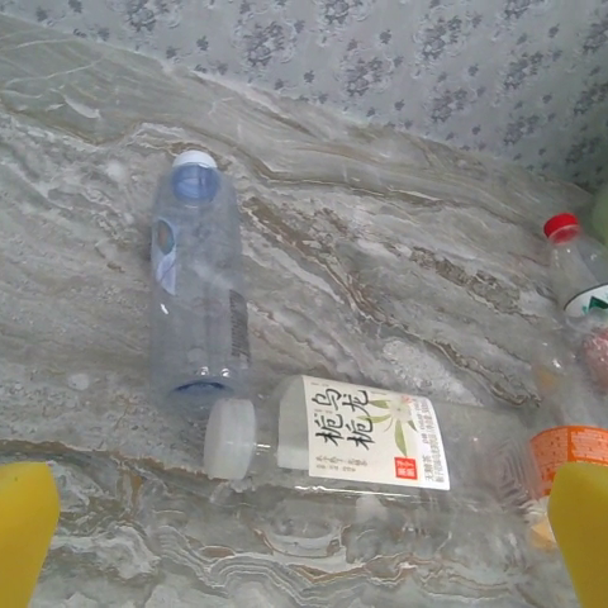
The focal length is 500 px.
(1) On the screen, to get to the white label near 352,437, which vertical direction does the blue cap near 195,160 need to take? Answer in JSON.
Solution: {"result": "down"}
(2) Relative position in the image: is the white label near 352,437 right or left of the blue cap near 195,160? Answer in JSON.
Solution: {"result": "right"}
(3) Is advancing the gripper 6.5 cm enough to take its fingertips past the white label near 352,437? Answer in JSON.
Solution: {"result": false}
